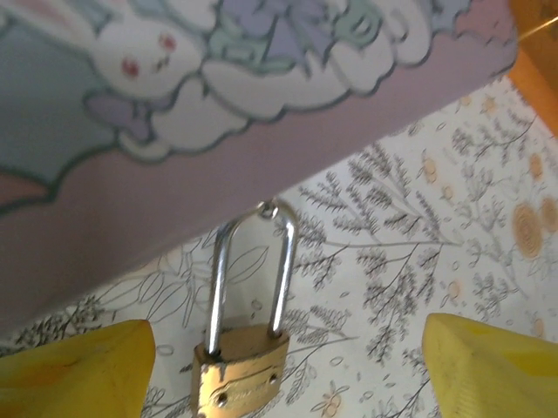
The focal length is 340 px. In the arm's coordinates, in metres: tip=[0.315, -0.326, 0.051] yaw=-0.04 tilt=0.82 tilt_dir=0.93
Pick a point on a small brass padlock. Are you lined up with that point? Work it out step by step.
Small brass padlock: pixel (237, 373)
Where the gripper would land, going straight down: (262, 327)
Error right in the image: about -0.010 m
Error up in the image: about -0.011 m
Image right, in the arm's axes = (cos(yaw), sin(yaw)) = (cos(-0.04), sin(-0.04)) = (0.999, -0.040)
Image up, in the arm's axes = (-sin(yaw), cos(yaw)) = (0.040, 0.999)
Move = error right * image right + error up * image up = -0.010 * (0.999, -0.040) + (-0.011) * (0.040, 0.999) = (-0.010, -0.011) m
Target = tip + move = (0.315, -0.326) + (-0.010, -0.011) = (0.305, -0.337) m
Length of the move = sqrt((-0.010)^2 + (-0.011)^2) = 0.015 m
Lined up (within 0.02 m)? 0.015 < 0.02, so yes
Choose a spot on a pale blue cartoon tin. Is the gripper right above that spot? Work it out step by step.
Pale blue cartoon tin: pixel (218, 131)
Where the gripper would land, going straight down: (262, 327)
Error right in the image: about -0.036 m
Error up in the image: about 0.036 m
Image right, in the arm's axes = (cos(yaw), sin(yaw)) = (cos(-0.04), sin(-0.04)) = (0.999, -0.040)
Image up, in the arm's axes = (-sin(yaw), cos(yaw)) = (0.040, 0.999)
Move = error right * image right + error up * image up = -0.036 * (0.999, -0.040) + 0.036 * (0.040, 0.999) = (-0.035, 0.037) m
Target = tip + move = (0.315, -0.326) + (-0.035, 0.037) = (0.280, -0.289) m
Length of the move = sqrt((-0.035)^2 + 0.037^2) = 0.051 m
Lined up (within 0.02 m)? 0.051 >= 0.02, so no
